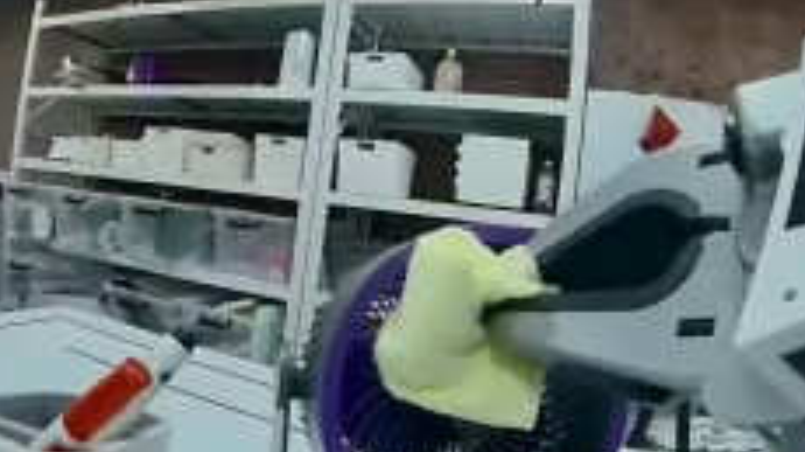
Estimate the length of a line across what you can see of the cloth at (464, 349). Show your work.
Actual span ≈ 6.9 cm
Opposite edges: (446, 414), (493, 253)
Span in pixels = √((493 - 446)² + (414 - 253)²) = 168 px
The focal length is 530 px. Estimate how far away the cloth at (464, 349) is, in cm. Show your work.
Distance from the camera = focal length · actual span / span in pixels = 530 · 6.9 / 168 = 21.8 cm
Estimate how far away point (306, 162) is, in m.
2.241
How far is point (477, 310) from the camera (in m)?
0.211
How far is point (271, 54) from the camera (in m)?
3.017
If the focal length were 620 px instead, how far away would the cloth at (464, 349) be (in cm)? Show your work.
Distance from the camera = focal length · actual span / span in pixels = 620 · 6.9 / 168 = 25.5 cm
